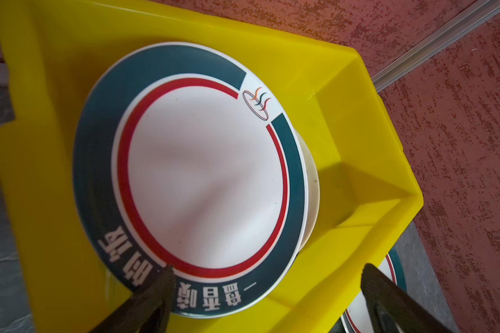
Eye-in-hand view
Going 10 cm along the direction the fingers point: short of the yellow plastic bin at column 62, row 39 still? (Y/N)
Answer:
N.
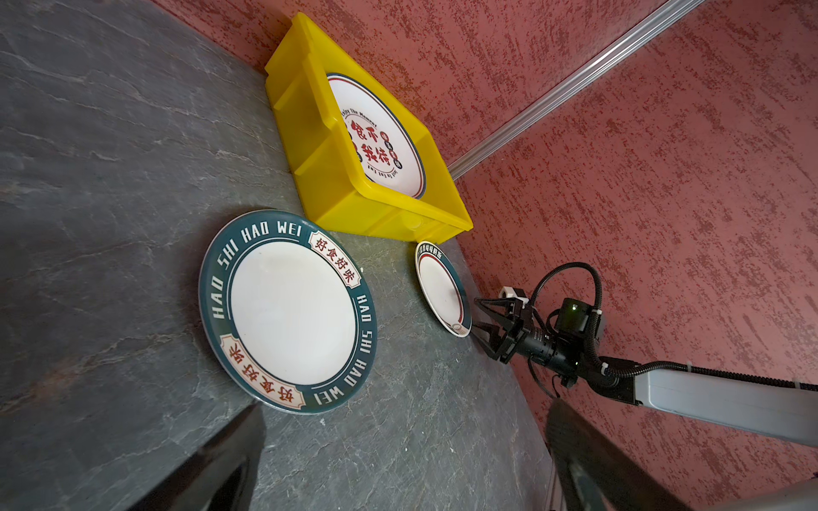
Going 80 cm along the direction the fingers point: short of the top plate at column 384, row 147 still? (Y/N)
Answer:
N.
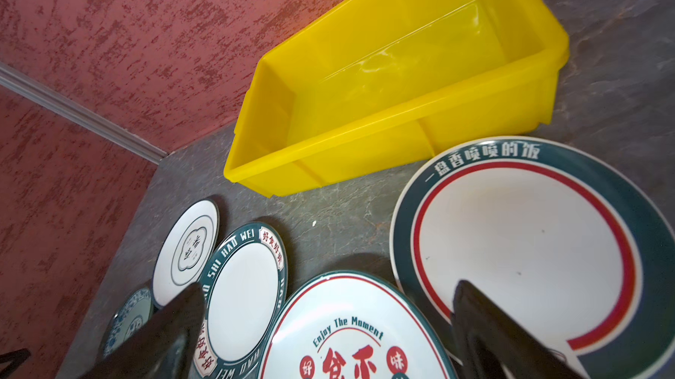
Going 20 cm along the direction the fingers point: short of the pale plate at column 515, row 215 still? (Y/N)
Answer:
N.
